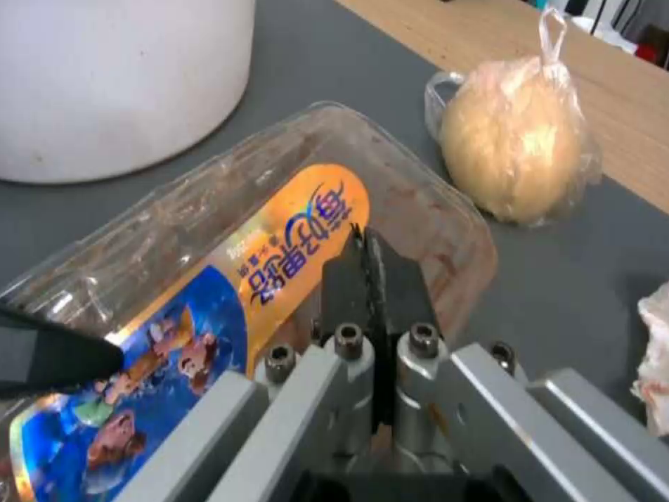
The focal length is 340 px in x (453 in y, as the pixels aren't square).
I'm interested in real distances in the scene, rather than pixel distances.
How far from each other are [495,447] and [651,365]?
0.134 m

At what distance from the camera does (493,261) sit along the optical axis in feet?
0.601

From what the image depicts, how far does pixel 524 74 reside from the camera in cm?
17.2

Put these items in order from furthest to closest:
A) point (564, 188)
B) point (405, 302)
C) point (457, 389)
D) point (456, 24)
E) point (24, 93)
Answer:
point (456, 24) → point (564, 188) → point (24, 93) → point (405, 302) → point (457, 389)

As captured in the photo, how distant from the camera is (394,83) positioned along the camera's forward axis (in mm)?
279

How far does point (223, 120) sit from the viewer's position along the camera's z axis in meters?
0.221

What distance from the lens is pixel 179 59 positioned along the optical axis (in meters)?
0.171

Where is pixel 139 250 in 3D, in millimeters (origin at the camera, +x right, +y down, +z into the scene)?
(-91, 0, 158)

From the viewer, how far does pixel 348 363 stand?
9.1cm

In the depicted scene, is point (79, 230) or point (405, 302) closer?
point (405, 302)

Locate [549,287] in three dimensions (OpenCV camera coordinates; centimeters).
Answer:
(11.3, 1.4, 17.8)

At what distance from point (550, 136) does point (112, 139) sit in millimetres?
224

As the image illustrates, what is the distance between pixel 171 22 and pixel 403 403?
0.159 metres

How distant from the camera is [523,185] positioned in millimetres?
183

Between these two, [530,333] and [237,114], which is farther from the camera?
[237,114]

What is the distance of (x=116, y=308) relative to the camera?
0.467 ft

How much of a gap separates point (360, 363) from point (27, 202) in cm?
18.0

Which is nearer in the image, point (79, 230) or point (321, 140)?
point (79, 230)

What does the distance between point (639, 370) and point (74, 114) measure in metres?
0.268

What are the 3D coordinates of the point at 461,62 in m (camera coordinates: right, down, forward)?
(0.121, -0.135, 0.325)

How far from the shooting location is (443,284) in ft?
0.567

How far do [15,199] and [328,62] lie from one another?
21.5 centimetres

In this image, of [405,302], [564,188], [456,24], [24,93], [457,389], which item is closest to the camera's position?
[457,389]
